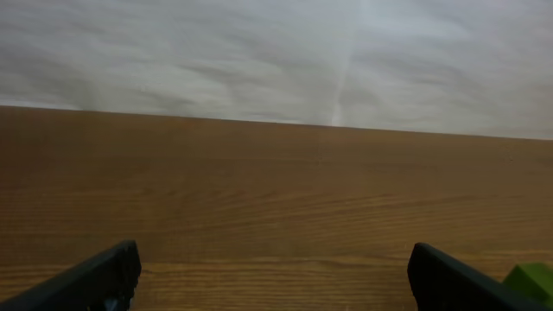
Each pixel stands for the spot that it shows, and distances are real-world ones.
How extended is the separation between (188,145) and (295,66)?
0.280m

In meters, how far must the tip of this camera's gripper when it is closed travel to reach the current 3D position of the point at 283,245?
0.241

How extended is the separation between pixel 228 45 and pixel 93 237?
41.5cm

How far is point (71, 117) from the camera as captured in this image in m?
0.545

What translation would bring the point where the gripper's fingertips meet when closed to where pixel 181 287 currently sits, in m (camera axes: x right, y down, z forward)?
(-0.086, 0.090, 0.171)

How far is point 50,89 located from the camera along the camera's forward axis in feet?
1.816

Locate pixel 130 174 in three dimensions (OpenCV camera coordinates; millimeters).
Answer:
(-205, 27, 409)

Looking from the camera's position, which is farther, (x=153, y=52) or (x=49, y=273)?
(x=153, y=52)

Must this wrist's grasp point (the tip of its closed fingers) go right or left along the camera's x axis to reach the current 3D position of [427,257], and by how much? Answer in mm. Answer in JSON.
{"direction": "right", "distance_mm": 47}

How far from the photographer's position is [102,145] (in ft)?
1.538

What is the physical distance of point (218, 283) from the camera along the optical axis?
0.903ft

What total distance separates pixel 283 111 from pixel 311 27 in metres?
0.183

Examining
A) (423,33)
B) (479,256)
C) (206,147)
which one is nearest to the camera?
(479,256)

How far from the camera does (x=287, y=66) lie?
1.945 feet

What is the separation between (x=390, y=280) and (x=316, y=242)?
8.9cm

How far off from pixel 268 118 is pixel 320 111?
12.4cm

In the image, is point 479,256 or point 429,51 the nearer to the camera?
point 479,256

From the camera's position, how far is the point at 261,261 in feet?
1.001

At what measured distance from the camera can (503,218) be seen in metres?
0.423

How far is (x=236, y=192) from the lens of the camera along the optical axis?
404 millimetres

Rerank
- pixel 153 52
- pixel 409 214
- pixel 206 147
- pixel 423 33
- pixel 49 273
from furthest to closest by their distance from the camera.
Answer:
pixel 423 33, pixel 153 52, pixel 206 147, pixel 409 214, pixel 49 273

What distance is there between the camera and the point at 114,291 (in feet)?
0.285

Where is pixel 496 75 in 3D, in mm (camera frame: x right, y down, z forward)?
(541, -193, 663)

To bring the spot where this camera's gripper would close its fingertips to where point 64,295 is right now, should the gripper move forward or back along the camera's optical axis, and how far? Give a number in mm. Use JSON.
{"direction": "back", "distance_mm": 29}

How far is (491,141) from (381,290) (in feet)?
2.083

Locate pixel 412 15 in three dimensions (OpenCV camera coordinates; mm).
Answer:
(294, -289, 572)

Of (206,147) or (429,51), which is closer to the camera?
(206,147)
